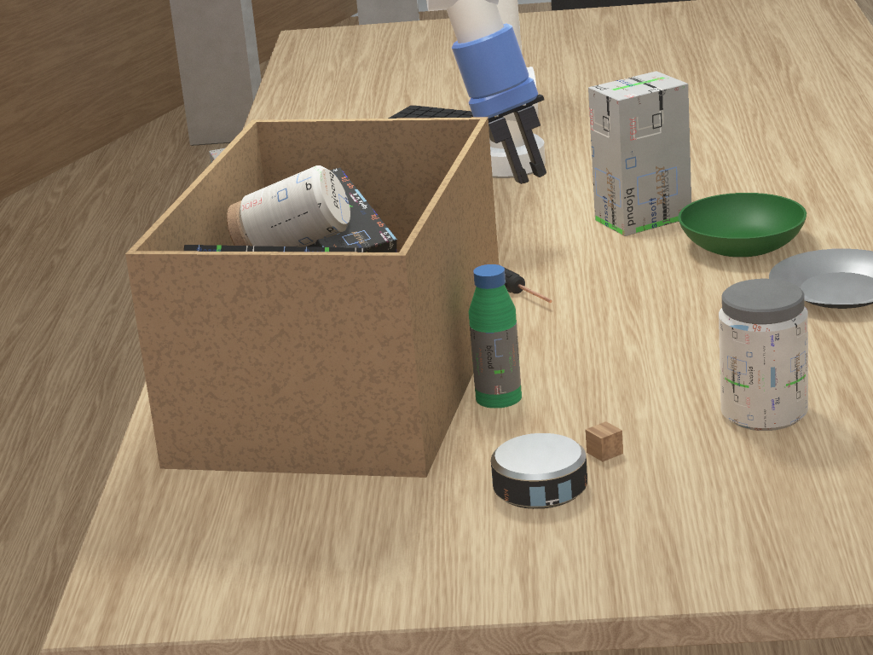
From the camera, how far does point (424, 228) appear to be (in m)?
1.707

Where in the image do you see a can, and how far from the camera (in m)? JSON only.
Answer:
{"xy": [539, 471], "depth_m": 1.647}

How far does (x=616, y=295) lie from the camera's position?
81.54 inches

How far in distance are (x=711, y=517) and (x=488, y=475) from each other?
0.216 m

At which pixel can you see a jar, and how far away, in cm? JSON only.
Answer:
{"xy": [763, 354], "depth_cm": 171.7}

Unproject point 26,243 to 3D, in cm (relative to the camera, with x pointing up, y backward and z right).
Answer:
(21.2, -475.7, -103.5)

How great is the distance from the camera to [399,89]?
2.850m

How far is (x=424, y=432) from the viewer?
67.65 inches

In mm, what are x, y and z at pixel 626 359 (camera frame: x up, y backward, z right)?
(-33, -1920, 193)

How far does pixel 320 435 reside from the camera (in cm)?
173.2

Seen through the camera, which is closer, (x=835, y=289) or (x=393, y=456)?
(x=393, y=456)

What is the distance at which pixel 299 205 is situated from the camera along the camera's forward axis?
6.072 feet

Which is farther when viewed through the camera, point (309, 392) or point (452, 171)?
point (452, 171)

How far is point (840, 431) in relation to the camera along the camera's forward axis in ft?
5.718

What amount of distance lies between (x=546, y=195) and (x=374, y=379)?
0.739 m

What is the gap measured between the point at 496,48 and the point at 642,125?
21.2cm

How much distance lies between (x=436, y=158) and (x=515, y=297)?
0.636 ft

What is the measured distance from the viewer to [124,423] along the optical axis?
3770mm

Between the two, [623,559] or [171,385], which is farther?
[171,385]
